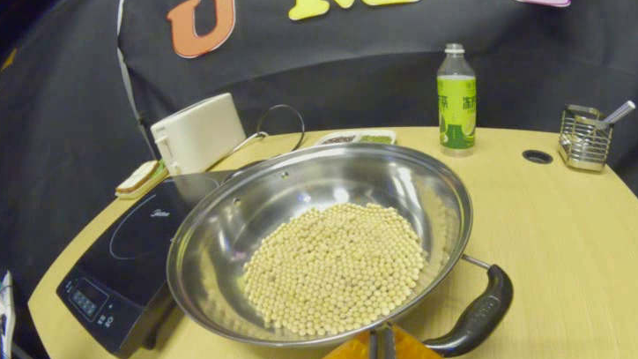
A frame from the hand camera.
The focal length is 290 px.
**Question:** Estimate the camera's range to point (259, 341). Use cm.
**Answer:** About 13.7 centimeters from the camera.

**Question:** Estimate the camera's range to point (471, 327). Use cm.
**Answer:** About 11.5 centimeters from the camera.

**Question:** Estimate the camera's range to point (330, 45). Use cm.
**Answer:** About 69.7 centimeters from the camera.

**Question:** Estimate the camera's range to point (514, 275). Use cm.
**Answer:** About 19.5 centimeters from the camera.

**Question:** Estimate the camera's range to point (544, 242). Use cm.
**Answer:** About 21.7 centimeters from the camera.

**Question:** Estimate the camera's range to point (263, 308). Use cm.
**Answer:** About 22.5 centimeters from the camera.

